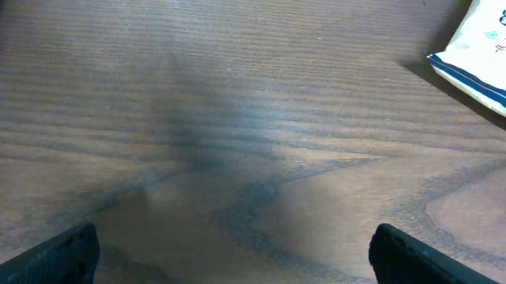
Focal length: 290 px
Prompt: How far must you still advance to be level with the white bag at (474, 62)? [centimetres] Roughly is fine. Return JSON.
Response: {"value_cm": 12}

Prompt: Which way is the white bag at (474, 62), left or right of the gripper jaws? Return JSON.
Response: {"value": "right"}

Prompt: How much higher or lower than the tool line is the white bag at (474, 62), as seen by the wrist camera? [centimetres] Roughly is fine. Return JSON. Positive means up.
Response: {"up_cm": 4}

